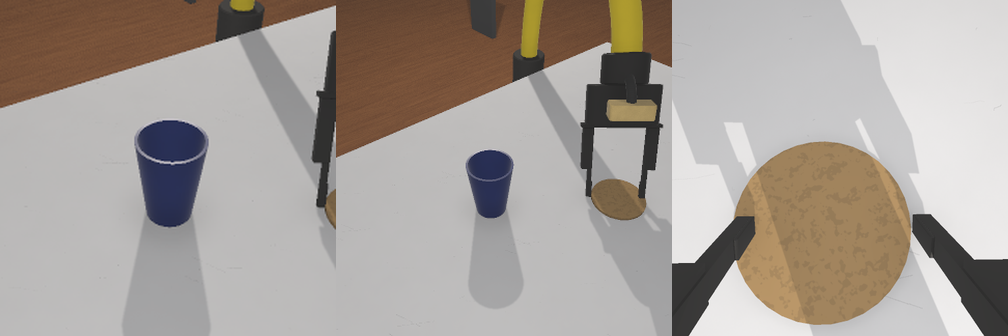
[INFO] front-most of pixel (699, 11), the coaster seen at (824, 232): the coaster seen at (824, 232)
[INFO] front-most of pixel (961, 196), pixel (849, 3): pixel (961, 196)
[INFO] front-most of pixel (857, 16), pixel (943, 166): pixel (943, 166)
